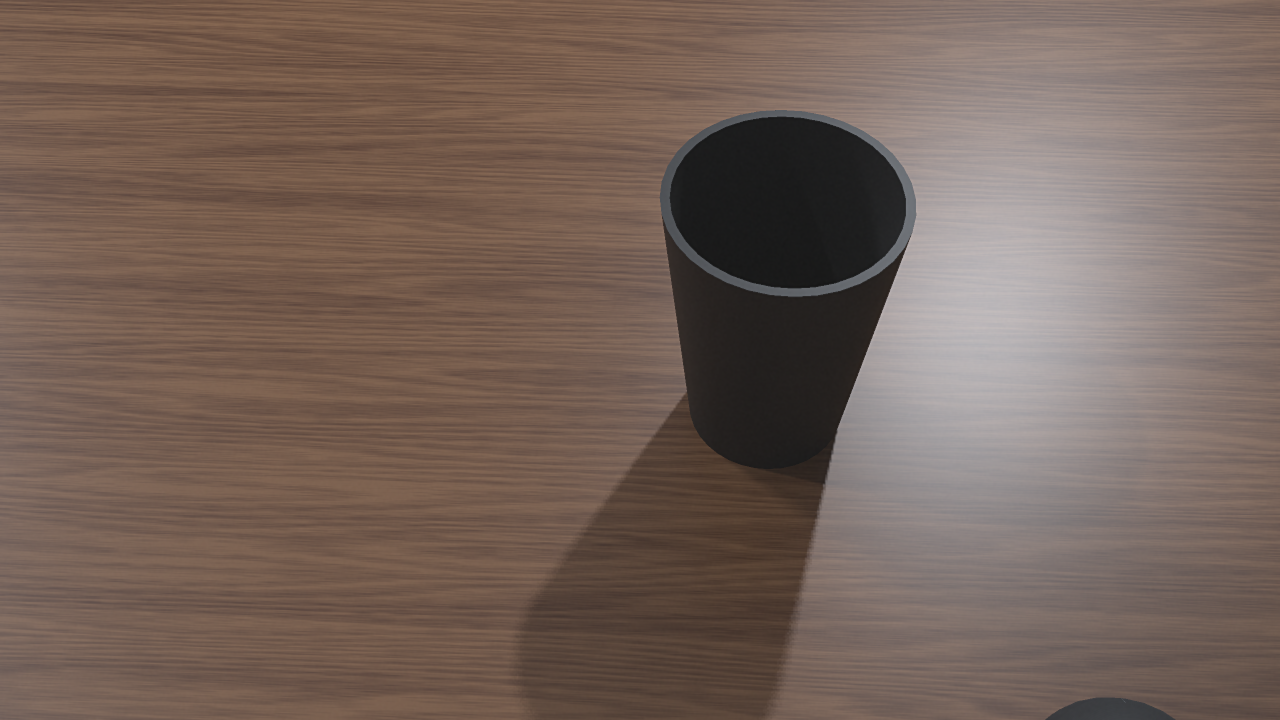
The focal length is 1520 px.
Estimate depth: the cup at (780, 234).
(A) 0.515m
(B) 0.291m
(A)
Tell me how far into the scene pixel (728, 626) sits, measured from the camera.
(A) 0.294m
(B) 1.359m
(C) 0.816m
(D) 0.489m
(D)
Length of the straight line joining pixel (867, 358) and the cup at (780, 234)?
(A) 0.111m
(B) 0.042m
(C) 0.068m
(C)
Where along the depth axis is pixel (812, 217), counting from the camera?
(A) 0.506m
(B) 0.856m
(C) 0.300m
(A)
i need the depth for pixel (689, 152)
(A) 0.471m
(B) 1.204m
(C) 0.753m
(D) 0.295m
(A)
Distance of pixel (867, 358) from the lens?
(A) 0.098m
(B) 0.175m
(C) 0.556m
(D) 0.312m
(C)
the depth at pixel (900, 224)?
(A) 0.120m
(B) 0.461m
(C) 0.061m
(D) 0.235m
(B)
